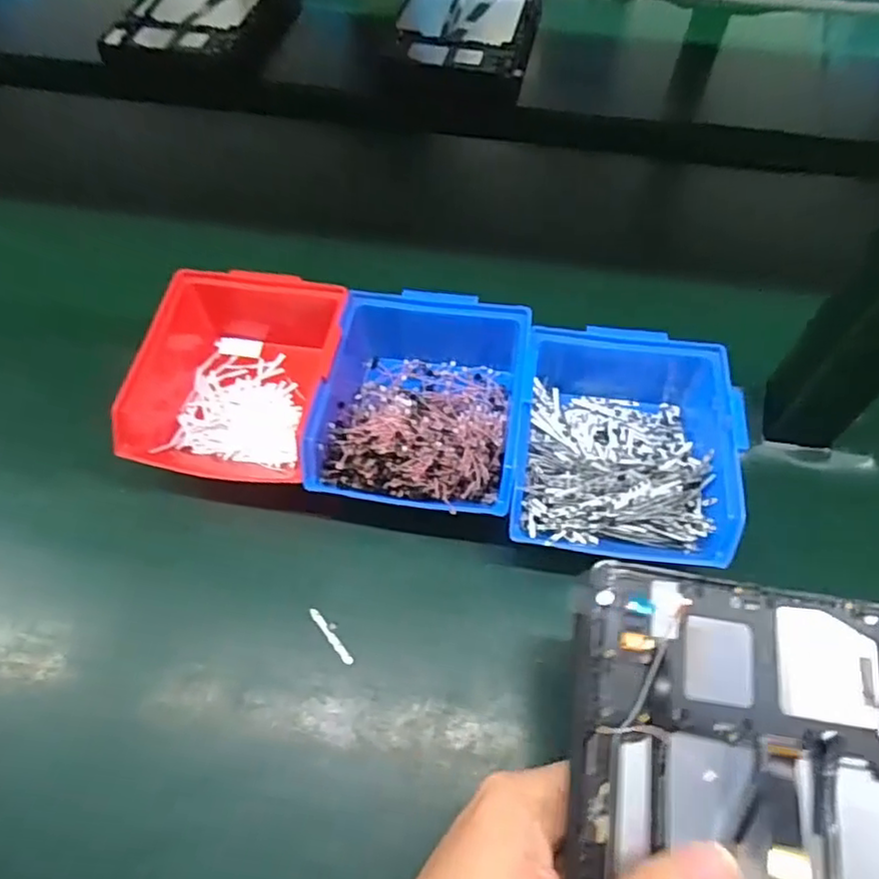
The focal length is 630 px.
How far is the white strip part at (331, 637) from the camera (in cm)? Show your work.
Opposite edges: (313, 608), (352, 664)
Physical size: about 4.0 cm
Size in pixels = sqrt((352 - 313)^2 + (664 - 608)^2) = 68 px
Distance = focal length * physical size / size in pixels = 630 * 4.0 / 68 = 37.1 cm
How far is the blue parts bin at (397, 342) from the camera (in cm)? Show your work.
Opposite edges: (428, 293), (403, 507)
Physical size: about 13.9 cm
Size in pixels = sqrt((428 - 403)^2 + (507 - 293)^2) = 215 px
Distance = focal length * physical size / size in pixels = 630 * 13.9 / 215 = 40.7 cm
